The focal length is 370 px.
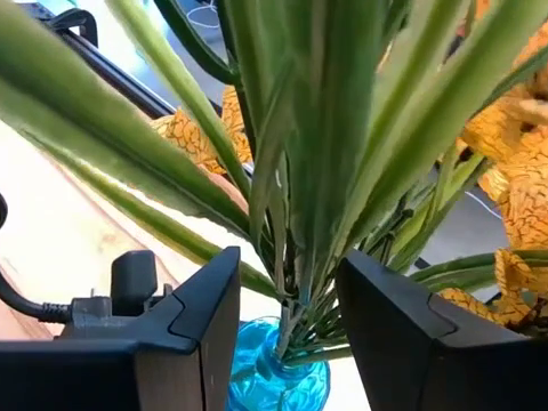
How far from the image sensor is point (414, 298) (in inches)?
2.88

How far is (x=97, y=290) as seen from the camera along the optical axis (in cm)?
29.5

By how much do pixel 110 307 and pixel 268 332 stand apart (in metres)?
0.095

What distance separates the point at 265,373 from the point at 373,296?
0.490ft

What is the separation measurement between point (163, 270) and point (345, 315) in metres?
0.256

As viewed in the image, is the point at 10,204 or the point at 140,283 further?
the point at 10,204

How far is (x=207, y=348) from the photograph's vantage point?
63 mm

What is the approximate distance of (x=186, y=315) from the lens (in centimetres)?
6.5

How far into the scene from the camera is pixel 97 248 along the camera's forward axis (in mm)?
321

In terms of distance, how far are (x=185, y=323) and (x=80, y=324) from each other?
120 millimetres

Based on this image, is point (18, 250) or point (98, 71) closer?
point (18, 250)

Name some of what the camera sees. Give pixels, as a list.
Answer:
- yellow flowers (537, 171)

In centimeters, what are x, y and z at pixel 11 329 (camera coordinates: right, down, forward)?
(-18.8, 8.9, 25.7)

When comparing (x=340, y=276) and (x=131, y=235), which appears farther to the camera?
(x=131, y=235)

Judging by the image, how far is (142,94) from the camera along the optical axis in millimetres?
482

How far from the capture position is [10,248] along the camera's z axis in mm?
299

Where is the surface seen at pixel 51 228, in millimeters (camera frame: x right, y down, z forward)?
(-198, 21, 323)

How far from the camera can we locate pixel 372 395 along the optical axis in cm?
8.3
